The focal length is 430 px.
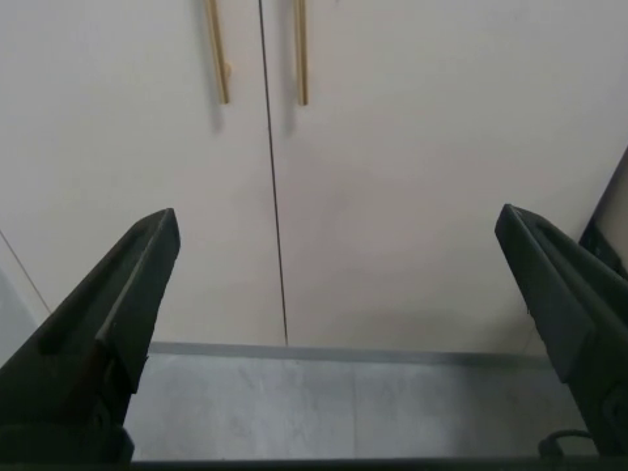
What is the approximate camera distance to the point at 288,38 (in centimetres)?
40.9

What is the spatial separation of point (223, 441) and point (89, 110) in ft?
1.83

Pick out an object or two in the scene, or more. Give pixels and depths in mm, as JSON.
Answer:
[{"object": "grey tiled floor", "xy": [323, 406], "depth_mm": 765}]

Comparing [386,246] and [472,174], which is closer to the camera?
[472,174]

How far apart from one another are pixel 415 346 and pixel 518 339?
0.17m

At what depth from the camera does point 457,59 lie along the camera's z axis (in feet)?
1.38

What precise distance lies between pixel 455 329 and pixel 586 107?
374 mm

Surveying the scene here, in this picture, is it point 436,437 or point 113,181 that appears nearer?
point 113,181

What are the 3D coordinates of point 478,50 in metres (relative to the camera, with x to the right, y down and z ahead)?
(0.156, -0.177, 0.414)

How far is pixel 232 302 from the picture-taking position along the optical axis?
2.151 feet

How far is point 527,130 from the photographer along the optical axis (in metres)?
0.47

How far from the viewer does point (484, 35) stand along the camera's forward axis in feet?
1.33

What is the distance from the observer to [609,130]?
46.5 cm

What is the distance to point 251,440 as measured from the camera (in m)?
0.72

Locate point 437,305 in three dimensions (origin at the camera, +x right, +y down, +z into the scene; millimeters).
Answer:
(186, 106, 652)

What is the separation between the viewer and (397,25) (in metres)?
0.40

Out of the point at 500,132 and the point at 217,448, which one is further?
the point at 217,448

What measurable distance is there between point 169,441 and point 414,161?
1.986 feet
